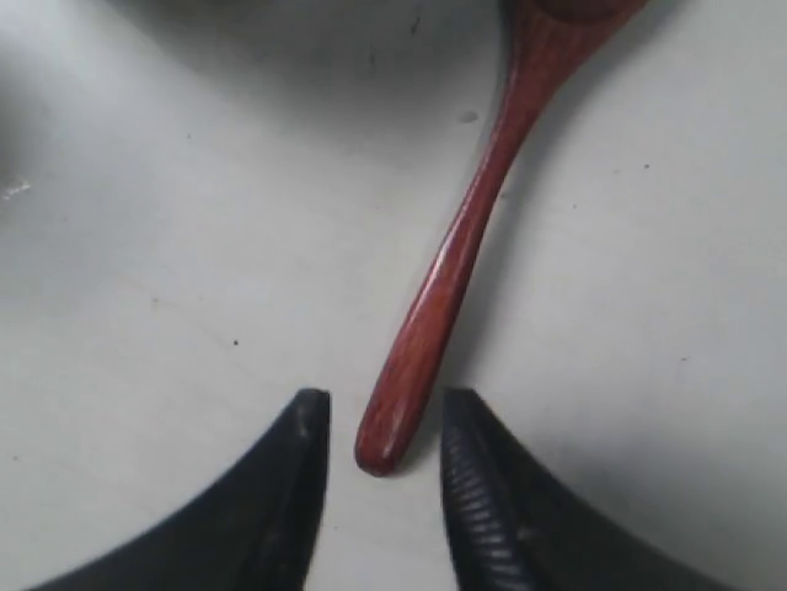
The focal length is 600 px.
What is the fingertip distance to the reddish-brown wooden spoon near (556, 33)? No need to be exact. 0.11 m
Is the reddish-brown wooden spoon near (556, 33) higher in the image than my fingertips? yes
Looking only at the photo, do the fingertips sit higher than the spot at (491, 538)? yes
